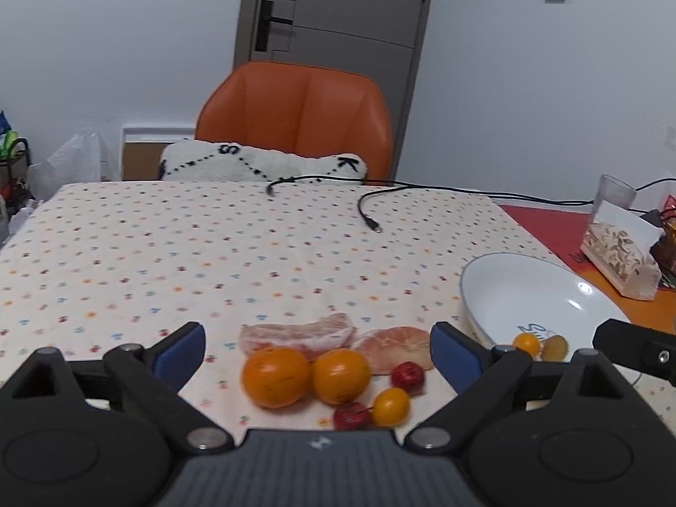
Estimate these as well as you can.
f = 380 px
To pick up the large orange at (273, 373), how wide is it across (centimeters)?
4.2 centimeters.
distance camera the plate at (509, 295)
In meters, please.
0.358 meters.
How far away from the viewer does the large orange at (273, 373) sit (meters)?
0.213 meters.
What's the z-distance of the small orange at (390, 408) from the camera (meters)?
0.217 meters.
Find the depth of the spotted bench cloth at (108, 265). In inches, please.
12.8 inches.
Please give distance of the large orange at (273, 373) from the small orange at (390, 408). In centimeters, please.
7.6 centimeters.
